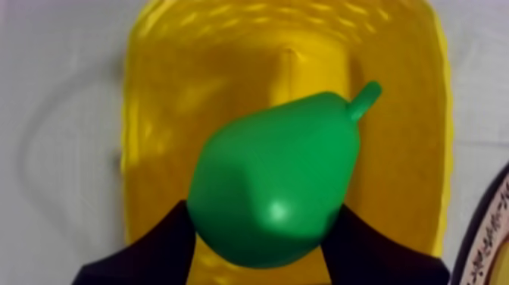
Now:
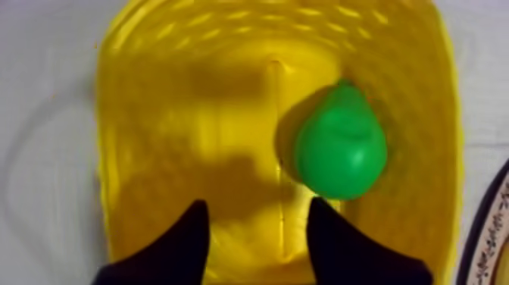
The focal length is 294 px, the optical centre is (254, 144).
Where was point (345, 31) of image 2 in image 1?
[353, 25]
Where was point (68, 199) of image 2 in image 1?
[87, 170]
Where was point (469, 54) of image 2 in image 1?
[478, 54]
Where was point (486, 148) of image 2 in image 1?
[489, 147]
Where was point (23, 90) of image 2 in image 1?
[48, 67]
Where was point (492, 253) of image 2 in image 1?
[488, 252]
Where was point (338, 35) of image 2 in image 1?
[347, 28]
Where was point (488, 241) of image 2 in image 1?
[485, 240]
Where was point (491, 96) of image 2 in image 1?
[498, 97]
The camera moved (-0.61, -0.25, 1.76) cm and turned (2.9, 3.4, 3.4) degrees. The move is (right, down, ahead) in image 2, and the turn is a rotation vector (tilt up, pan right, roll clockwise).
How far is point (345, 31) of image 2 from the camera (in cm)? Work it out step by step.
Match in image 1: (353, 25)
Lens distortion: too large to triangulate
Depth: about 19.5 cm
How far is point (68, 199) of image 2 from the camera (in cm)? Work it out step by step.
Match in image 1: (87, 170)
Lens distortion: too large to triangulate
Depth: about 26.1 cm
